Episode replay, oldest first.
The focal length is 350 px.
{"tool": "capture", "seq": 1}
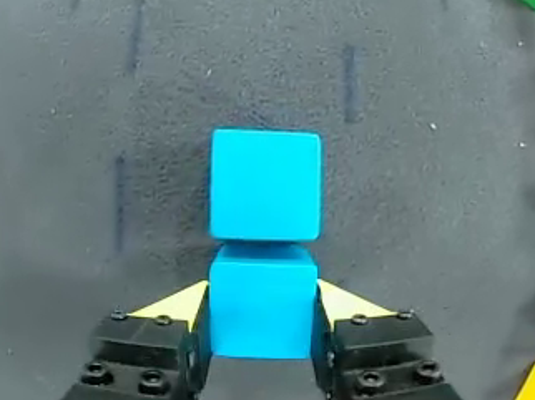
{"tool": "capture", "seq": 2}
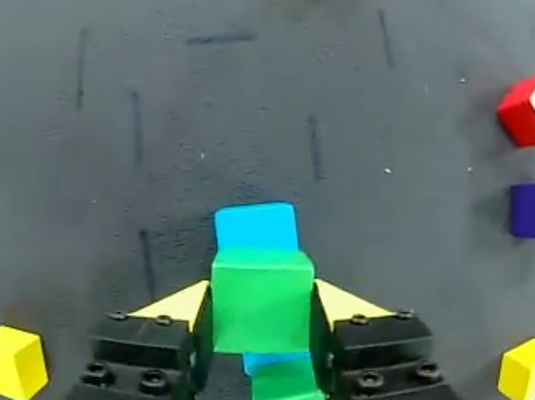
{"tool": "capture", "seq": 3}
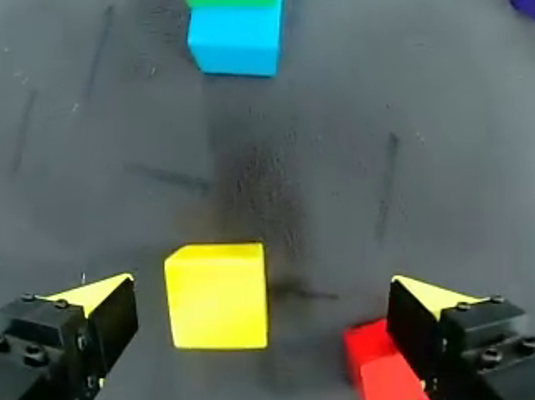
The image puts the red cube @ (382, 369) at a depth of eleven centimetres.
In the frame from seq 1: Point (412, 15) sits twelve centimetres from the camera.
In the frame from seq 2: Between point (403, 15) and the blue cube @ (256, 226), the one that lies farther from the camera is point (403, 15).
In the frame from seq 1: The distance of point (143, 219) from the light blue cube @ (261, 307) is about six centimetres.
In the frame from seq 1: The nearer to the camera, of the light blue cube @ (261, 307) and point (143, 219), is the light blue cube @ (261, 307).
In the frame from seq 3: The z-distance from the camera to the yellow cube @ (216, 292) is ten centimetres.
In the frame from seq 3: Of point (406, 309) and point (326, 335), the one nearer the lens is point (406, 309).
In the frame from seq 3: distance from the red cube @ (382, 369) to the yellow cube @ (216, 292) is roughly six centimetres
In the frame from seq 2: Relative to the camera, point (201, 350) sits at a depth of nine centimetres.
